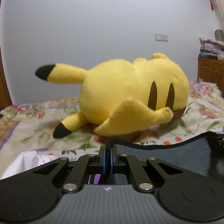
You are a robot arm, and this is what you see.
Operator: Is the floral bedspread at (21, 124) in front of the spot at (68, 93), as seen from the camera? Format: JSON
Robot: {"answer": true}
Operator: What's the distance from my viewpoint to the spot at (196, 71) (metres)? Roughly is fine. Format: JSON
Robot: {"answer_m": 1.47}
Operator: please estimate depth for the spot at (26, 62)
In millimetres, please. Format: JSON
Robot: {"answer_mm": 1207}
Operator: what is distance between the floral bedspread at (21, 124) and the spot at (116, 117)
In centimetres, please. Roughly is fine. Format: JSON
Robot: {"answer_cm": 44}
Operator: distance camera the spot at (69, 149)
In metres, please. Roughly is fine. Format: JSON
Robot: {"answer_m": 0.34}
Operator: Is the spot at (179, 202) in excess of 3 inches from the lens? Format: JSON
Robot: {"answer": false}
